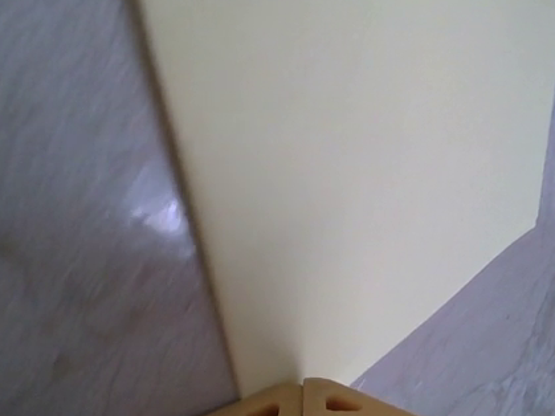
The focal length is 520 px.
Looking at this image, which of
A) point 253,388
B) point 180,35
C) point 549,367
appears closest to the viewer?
point 180,35

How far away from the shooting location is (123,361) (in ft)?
0.217

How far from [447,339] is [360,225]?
5.7 centimetres

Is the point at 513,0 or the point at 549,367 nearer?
the point at 513,0

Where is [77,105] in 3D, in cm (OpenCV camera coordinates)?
(-2.0, -1.0, 5.3)

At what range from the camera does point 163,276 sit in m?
0.066

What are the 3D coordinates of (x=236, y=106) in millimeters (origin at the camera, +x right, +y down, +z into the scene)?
(-5, -13, 65)

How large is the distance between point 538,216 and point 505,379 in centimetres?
6.2

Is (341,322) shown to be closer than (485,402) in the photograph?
Yes

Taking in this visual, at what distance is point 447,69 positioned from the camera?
3.60 inches

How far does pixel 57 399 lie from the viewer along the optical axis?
0.203 feet

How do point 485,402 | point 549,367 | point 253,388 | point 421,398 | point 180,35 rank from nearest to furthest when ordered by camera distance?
point 180,35 < point 253,388 < point 421,398 < point 485,402 < point 549,367

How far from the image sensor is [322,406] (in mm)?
79

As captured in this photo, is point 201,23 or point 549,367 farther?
point 549,367

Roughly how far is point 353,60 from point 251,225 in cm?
2.8

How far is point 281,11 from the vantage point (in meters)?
0.065

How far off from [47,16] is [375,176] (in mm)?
56

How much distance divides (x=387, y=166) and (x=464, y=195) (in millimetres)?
31

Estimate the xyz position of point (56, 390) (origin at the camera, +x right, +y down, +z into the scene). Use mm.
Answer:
(-26, 22, 61)

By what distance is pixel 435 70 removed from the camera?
0.293ft

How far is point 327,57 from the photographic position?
0.237 ft

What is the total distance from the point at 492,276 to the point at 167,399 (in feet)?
0.312

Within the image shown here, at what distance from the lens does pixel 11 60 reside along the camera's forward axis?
4.8cm
